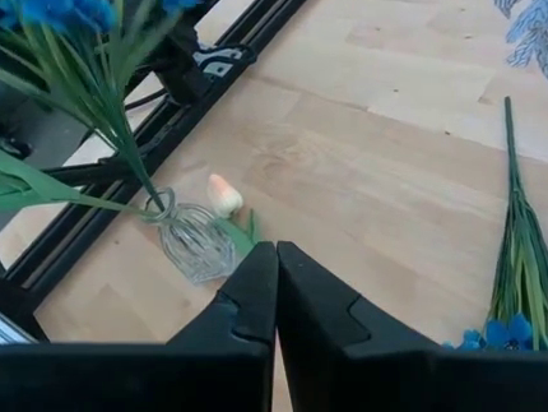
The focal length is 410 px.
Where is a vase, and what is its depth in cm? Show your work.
Location: (195, 244)
Edges: (167, 256), (213, 214)
Size in the image = √((213 - 167)² + (256 - 214)²) = 62 px
True size ≈ 7.0 cm
Distance from the camera = focal length × true size / size in the image = 410 × 7.0 / 62 = 46.3 cm
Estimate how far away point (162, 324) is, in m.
0.415
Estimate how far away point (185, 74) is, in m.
0.544
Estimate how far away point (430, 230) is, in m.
0.357
